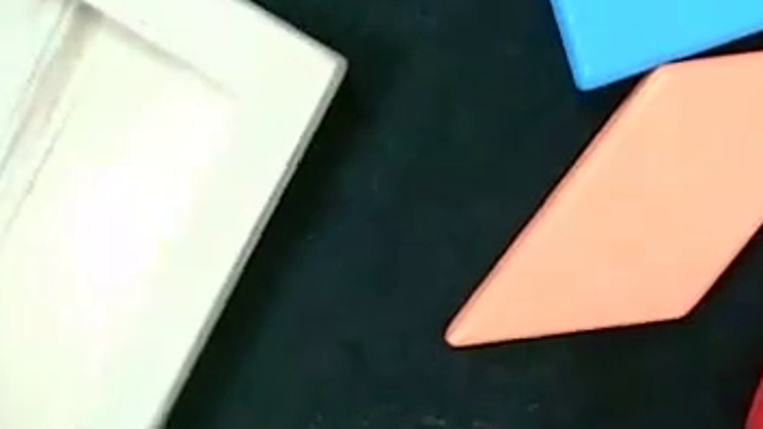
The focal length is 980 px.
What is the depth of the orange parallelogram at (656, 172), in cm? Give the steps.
Real span ≈ 2.7 cm
Opposite edges: (603, 127), (744, 245)
Span in the image = √((744 − 603)² + (245 − 127)²) = 184 px
Depth = focal length × real span ÷ span in the image = 980 × 2.7 ÷ 184 = 14.4 cm
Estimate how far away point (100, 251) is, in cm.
14.3
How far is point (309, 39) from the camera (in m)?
0.138
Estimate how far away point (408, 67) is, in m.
0.140
